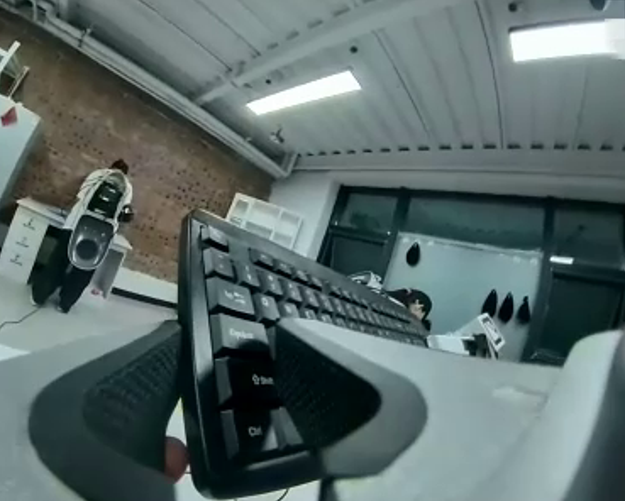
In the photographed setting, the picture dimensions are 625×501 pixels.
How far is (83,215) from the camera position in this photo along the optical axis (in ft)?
4.605

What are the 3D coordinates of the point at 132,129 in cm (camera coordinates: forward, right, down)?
(228.7, -208.8, -141.1)

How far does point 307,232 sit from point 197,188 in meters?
1.678

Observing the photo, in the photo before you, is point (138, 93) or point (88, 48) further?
point (138, 93)

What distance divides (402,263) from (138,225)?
3.296 m

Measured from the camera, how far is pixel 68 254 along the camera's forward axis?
1369mm

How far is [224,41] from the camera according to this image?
5.815ft

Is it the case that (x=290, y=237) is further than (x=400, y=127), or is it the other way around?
(x=290, y=237)

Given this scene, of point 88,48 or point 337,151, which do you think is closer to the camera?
point 88,48

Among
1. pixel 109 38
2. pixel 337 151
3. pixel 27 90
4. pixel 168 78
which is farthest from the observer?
pixel 337 151

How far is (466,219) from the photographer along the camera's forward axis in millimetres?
2976

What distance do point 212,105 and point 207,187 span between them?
118.3 centimetres

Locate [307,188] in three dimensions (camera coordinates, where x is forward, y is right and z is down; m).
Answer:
(3.858, -0.055, -0.928)

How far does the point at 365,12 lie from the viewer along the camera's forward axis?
1.249 meters

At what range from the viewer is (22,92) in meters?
1.166

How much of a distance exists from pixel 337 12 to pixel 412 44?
0.597 metres

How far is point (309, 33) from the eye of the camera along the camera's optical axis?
1536 millimetres

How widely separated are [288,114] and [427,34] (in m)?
1.855

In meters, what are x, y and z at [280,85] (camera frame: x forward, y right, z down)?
(2.309, -0.250, -1.704)

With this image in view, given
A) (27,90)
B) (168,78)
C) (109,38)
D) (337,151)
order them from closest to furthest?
(27,90) < (109,38) < (168,78) < (337,151)

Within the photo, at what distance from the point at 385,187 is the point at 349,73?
2.108 meters

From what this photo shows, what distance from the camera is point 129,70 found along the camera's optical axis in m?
1.793

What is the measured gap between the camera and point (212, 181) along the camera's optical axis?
3371 mm
